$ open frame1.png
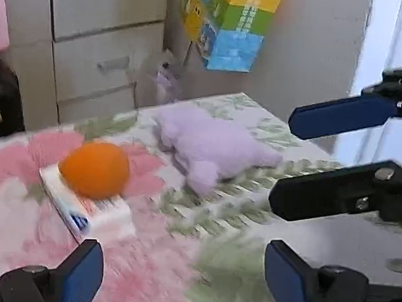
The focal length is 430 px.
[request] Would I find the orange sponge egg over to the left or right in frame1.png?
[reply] Left
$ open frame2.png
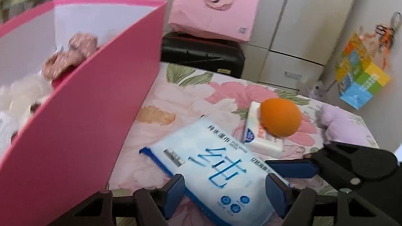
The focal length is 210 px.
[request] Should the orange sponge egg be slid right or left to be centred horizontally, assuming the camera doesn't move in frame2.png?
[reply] Left
